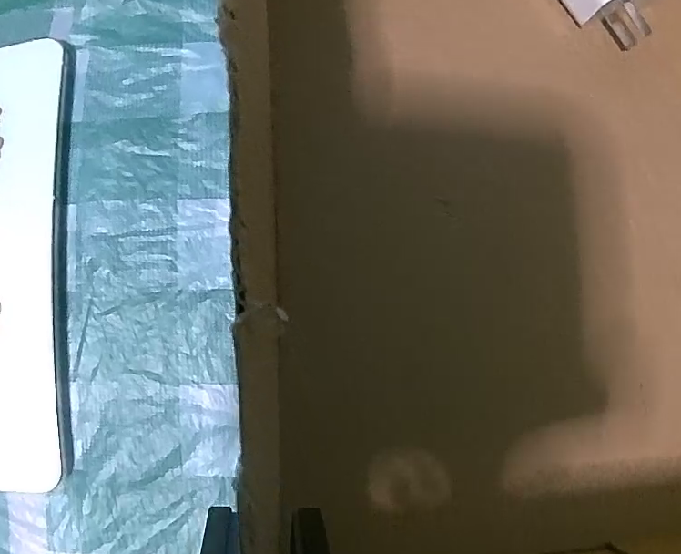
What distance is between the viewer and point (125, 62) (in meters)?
0.176

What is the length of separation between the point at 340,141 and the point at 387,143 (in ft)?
0.051

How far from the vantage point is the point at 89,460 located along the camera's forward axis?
161mm

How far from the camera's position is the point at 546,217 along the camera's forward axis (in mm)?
185

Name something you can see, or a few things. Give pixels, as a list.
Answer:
- open cardboard box (250,219)

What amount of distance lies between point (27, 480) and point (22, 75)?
0.142 metres

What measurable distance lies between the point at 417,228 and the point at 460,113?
0.045 metres

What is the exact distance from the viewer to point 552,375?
0.588ft

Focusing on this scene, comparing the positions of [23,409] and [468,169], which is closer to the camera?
[23,409]

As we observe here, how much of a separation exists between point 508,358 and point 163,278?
114mm

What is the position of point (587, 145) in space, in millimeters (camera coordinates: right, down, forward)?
(92, -51, 190)

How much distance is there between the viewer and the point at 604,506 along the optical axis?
17.7cm

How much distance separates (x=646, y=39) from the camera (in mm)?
200

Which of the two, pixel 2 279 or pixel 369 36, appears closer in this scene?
pixel 2 279

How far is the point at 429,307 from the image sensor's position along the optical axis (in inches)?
6.95

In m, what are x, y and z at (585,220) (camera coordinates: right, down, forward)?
(0.088, -0.023, 0.186)

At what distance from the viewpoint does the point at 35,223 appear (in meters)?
0.163
